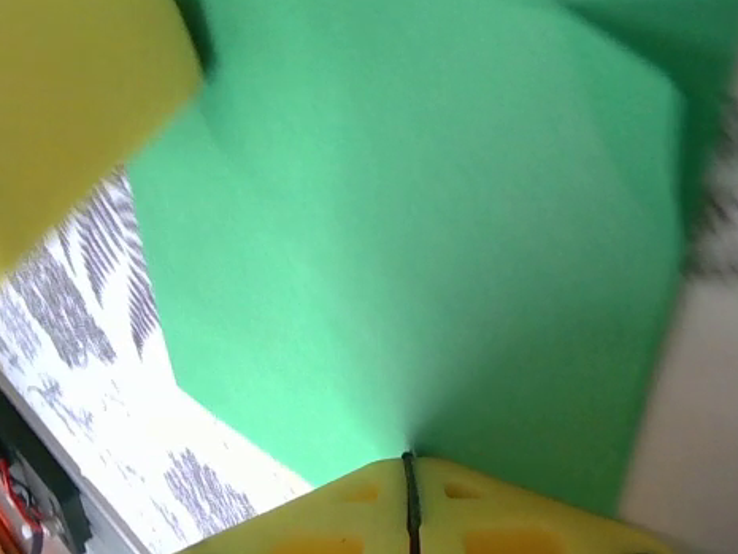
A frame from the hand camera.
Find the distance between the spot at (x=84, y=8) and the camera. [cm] Around 7.0 cm.
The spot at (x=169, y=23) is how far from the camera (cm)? That's 8.0 cm.
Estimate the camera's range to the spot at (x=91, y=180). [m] Looks like 0.074 m.
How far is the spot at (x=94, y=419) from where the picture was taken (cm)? Approximately 22.6 cm.
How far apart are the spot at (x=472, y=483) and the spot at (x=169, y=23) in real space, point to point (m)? The distance is about 0.071 m.
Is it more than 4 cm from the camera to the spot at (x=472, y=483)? yes
